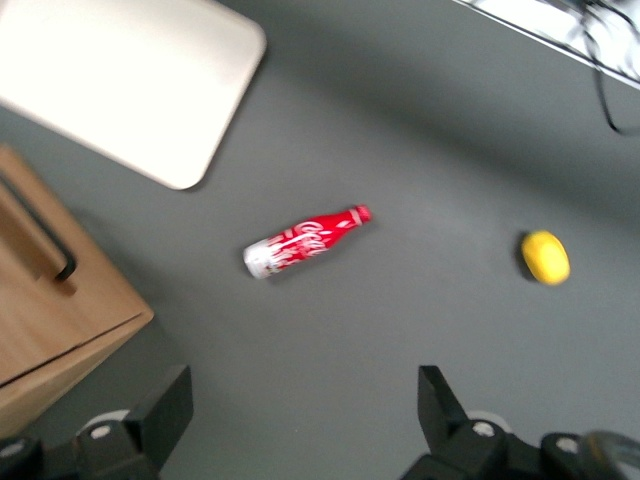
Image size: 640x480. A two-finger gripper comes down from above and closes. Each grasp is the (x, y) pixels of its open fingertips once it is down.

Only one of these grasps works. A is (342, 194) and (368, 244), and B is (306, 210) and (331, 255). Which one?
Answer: B

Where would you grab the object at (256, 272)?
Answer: [[299, 215], [318, 259]]

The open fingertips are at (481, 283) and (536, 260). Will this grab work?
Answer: No

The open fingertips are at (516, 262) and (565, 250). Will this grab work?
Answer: Yes

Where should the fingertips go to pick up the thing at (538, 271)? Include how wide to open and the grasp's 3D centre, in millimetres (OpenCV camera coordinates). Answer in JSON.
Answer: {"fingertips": [[535, 284], [551, 228]], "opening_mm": 88, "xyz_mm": [333, 25, 582]}

